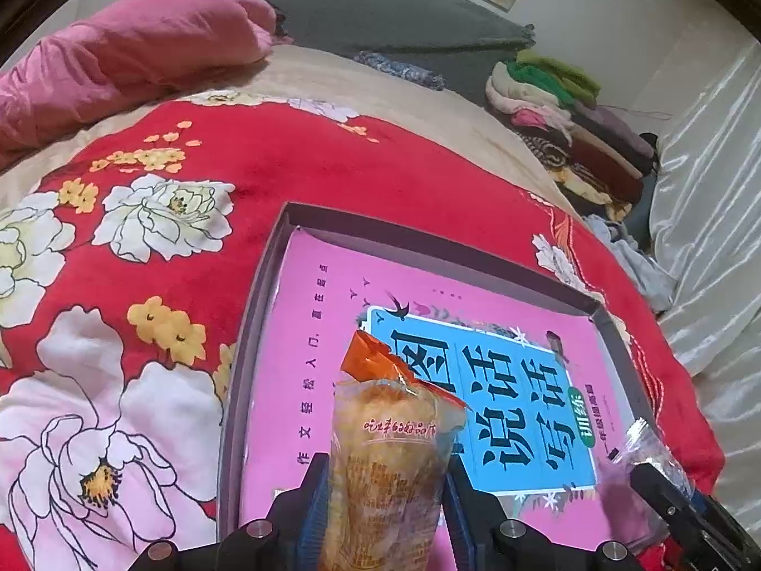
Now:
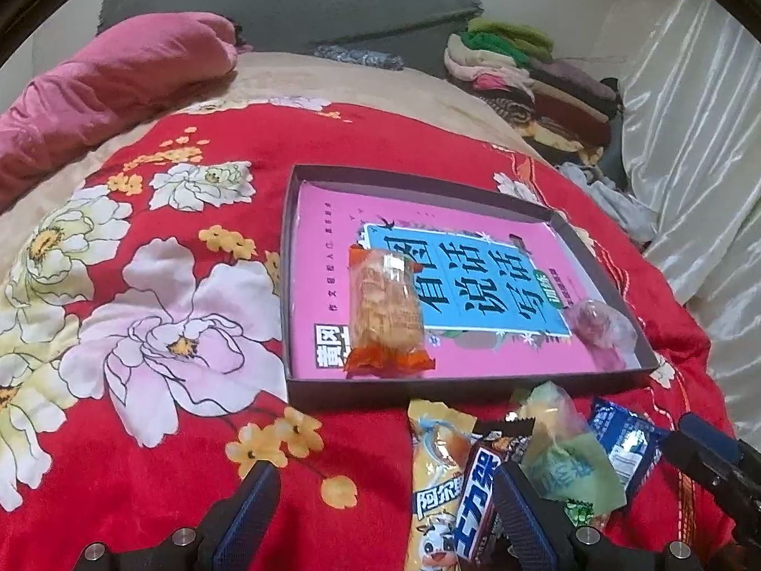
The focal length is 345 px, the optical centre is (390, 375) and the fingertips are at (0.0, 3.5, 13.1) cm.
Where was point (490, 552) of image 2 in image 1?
out of view
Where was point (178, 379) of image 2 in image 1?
[89, 560]
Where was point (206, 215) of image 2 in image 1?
[149, 273]
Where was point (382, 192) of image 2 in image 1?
[398, 255]
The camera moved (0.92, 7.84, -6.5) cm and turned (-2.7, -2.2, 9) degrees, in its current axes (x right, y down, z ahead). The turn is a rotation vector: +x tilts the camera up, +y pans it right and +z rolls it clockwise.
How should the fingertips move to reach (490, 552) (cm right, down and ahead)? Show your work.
In image 1: out of view, so can't triangulate
Estimated depth ≈ 14.0 cm
Right of the camera ≈ 4.7 cm
Down from the camera ≈ 8.3 cm
Offset = (right, down, depth) - fingertips = (4.7, 8.3, 14.0) - (0.0, 3.5, 13.1) = (4.7, 4.8, 0.9) cm
Between the fingers? no
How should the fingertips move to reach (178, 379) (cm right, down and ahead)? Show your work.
In image 1: (89, 560)
Lens distortion: too large to triangulate
Estimated depth ≈ 14.7 cm
Right of the camera ≈ -10.5 cm
Down from the camera ≈ 0.2 cm
Offset = (right, down, depth) - fingertips = (-10.5, 0.2, 14.7) - (0.0, 3.5, 13.1) = (-10.5, -3.3, 1.6) cm
Between the fingers? no
